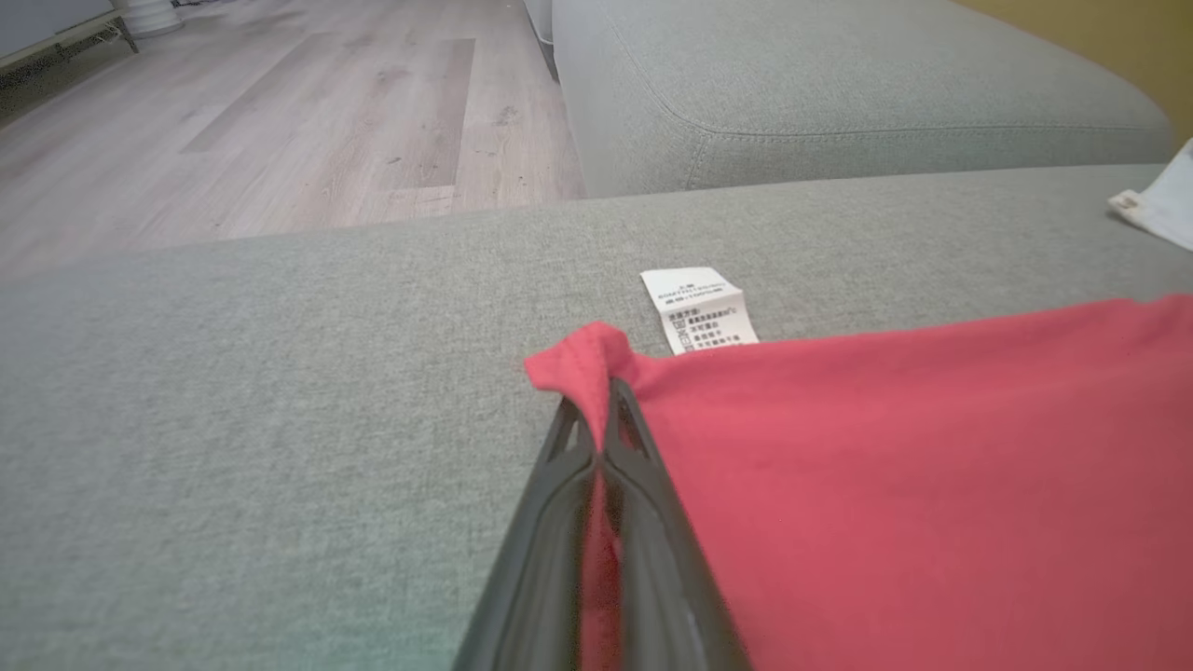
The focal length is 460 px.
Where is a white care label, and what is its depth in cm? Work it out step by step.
Position in the image: (699, 308)
Endpoints: (658, 313), (745, 299)
Size in pixels = √((745 − 658)² + (313 − 299)²) = 88 px
Physical size ≈ 3.0 cm
Depth = focal length × physical size ÷ size in pixels = 460 × 3.0 ÷ 88 = 15.7 cm
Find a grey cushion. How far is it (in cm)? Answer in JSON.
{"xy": [234, 401], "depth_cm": 13.3}
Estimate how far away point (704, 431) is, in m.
0.12
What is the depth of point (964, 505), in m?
0.10
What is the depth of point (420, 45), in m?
1.70
